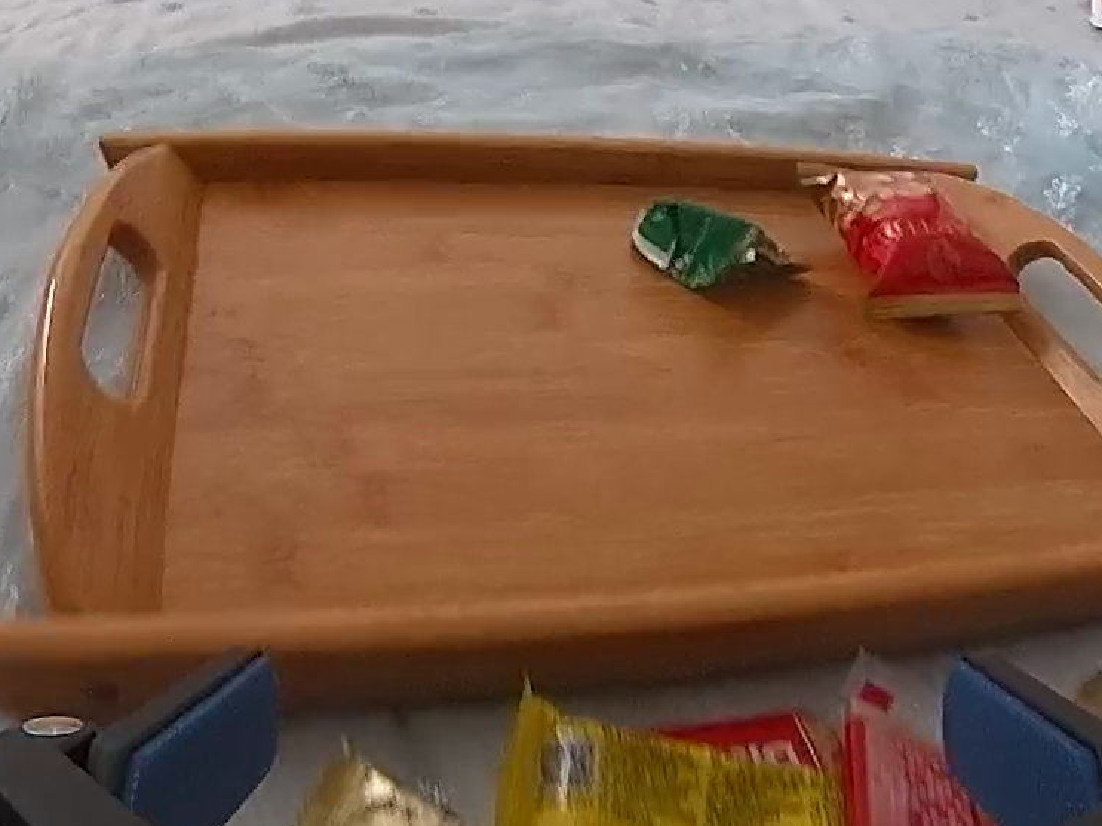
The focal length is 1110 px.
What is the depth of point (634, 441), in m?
0.32
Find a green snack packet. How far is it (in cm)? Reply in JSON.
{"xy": [696, 245], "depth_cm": 38.2}
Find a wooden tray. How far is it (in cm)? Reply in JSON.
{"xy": [416, 439], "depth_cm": 30.1}
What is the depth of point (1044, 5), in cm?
98.3
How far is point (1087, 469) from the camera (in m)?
0.34
